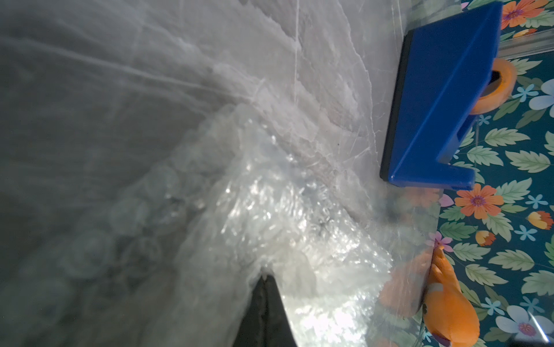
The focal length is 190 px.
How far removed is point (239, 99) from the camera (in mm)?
84

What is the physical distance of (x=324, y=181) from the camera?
5.19 inches

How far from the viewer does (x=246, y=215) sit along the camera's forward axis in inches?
3.43

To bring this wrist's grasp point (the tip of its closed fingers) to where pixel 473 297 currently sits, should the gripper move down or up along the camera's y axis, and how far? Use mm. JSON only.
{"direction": "down", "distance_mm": 272}

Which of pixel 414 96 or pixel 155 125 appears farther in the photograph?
pixel 414 96

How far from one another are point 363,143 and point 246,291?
14.0 cm

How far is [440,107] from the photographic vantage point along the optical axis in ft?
0.577

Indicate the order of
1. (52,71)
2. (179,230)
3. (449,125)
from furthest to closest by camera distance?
1. (449,125)
2. (179,230)
3. (52,71)

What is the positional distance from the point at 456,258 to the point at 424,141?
626 mm

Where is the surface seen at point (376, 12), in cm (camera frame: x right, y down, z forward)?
(8.5, -12.2, 15.6)

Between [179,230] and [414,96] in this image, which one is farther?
[414,96]

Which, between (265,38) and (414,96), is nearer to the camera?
(265,38)

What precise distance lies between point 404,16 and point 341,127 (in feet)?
0.508

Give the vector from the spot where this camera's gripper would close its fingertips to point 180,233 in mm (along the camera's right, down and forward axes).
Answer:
(-34, -30, -24)

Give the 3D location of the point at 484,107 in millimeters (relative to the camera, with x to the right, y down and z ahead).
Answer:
(197, -58, 178)

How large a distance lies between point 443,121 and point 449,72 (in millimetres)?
44

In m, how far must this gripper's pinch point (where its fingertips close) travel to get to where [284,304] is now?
0.021

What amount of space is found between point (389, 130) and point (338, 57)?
0.358ft

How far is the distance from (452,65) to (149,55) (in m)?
0.241

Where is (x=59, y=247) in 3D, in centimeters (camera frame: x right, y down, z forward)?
(-5.7, 1.9, 5.2)

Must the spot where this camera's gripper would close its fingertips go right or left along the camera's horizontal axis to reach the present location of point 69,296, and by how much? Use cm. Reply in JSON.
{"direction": "left", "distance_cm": 5.7}

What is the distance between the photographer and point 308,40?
4.23 inches

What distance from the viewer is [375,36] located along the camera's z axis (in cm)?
15.9

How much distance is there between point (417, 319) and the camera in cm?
46.0

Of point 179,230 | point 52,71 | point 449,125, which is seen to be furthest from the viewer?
point 449,125

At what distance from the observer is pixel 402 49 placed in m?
0.204

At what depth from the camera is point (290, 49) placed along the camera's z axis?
10.0 cm
